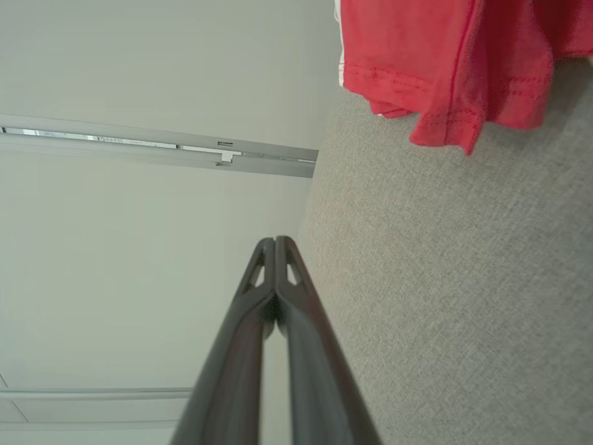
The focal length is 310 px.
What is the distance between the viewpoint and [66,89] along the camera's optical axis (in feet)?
1.722

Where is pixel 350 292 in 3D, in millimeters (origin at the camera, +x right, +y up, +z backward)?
(46, -61, -273)

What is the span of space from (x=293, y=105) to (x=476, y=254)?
1.819 ft

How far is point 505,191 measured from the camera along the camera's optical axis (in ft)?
0.485

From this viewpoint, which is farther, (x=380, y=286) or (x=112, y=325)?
(x=112, y=325)

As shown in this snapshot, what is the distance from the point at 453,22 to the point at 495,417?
0.546 ft

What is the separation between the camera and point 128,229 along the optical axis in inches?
27.73

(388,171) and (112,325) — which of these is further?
(112,325)

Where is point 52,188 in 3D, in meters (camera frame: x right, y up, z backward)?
(-0.538, 0.076, -0.614)

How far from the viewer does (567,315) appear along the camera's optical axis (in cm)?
12.2

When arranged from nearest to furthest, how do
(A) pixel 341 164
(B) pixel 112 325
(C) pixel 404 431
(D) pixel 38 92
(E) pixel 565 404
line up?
(E) pixel 565 404, (C) pixel 404 431, (A) pixel 341 164, (D) pixel 38 92, (B) pixel 112 325

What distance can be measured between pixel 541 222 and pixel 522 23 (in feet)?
0.249

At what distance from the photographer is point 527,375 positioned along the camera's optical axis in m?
0.134

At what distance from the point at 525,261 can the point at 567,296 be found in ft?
0.065

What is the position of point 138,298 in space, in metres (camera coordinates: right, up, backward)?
(-0.449, -0.217, -0.825)

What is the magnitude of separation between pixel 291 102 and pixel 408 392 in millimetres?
568

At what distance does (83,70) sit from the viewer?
0.515 meters

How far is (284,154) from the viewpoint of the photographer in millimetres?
697

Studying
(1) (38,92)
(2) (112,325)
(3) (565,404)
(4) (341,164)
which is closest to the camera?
(3) (565,404)

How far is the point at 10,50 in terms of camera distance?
1.541 feet

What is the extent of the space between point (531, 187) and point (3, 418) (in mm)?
1723

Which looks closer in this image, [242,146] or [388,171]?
[388,171]

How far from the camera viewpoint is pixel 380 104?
8.35 inches
